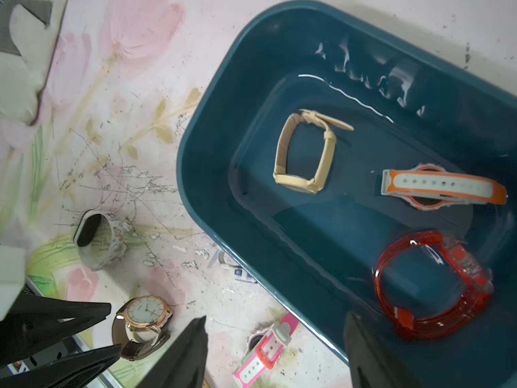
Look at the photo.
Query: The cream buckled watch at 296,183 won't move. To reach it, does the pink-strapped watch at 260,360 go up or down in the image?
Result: up
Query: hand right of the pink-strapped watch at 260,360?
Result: yes
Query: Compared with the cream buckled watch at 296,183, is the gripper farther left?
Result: yes
